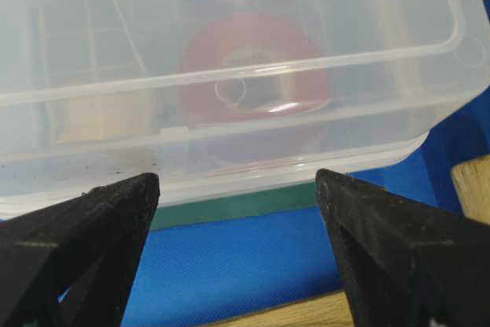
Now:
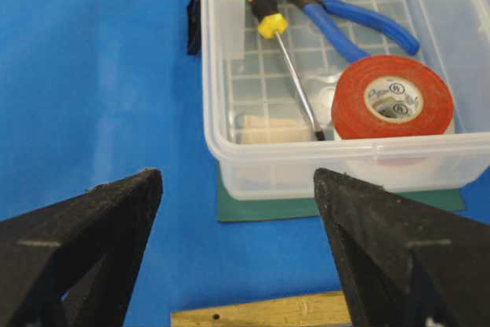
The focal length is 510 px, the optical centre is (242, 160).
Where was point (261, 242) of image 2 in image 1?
hidden
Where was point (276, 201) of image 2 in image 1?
hidden
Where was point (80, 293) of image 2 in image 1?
on the gripper
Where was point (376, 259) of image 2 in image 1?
on the gripper
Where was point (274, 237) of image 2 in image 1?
hidden
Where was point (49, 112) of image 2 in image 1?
out of view
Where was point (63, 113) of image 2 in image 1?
out of view
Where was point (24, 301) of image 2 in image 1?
on the gripper
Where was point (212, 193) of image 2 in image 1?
hidden
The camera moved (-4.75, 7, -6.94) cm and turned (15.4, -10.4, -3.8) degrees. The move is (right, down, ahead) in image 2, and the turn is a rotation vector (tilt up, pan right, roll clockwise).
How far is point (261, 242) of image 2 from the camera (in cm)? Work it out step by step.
In image 1: hidden, so can't triangulate
Depth by eye ≈ 33.2 cm
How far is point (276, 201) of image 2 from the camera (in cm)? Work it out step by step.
In image 1: hidden, so can't triangulate
Depth by eye ≈ 34.3 cm
